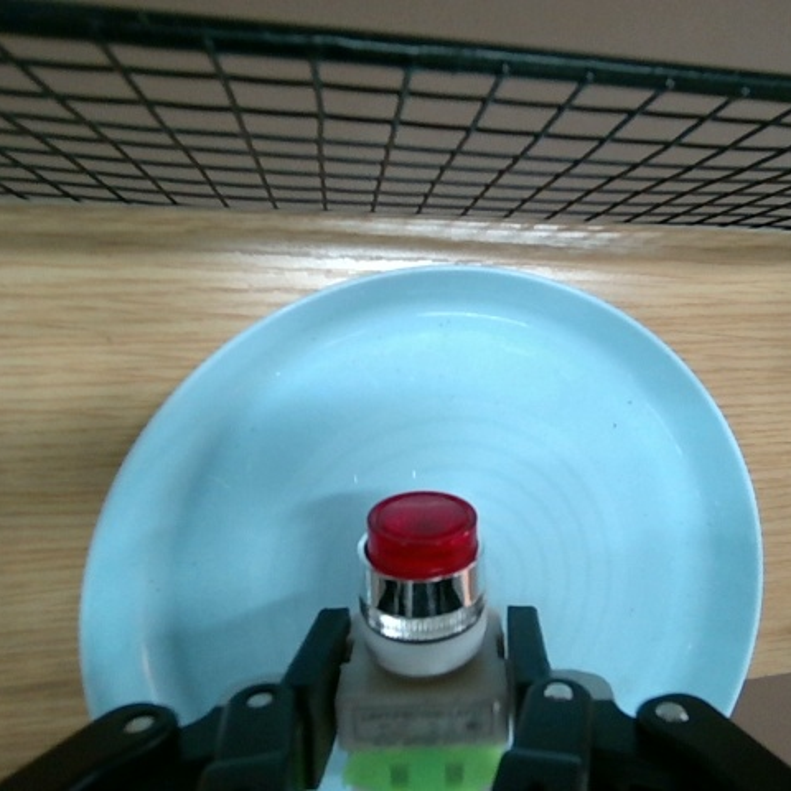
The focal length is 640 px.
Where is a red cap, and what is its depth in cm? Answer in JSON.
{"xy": [422, 536], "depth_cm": 12.9}
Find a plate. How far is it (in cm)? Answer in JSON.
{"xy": [500, 388], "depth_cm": 17.9}
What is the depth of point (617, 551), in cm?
19.2
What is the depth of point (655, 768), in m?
0.103
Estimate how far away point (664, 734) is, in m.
0.103
